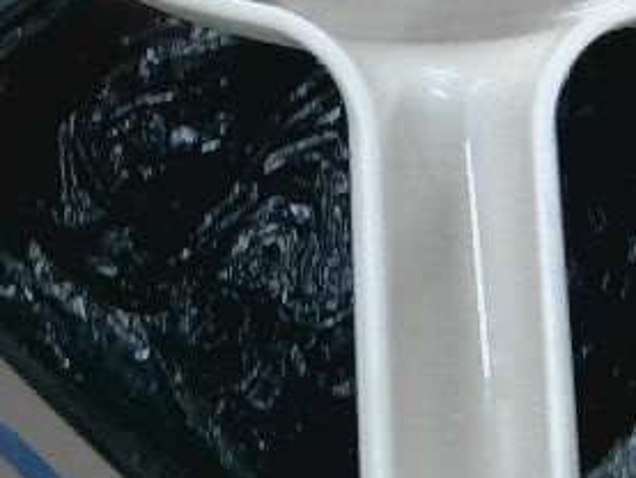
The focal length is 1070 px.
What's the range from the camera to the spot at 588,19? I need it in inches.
Estimated at 6.1 inches.
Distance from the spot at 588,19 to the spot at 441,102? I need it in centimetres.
It comes to 2.5 centimetres.
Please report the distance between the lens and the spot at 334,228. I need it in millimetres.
Approximately 376 millimetres.
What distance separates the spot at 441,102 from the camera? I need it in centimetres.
About 15.9 centimetres from the camera.
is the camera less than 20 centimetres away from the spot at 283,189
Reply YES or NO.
NO.
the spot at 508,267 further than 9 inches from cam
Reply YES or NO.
NO.
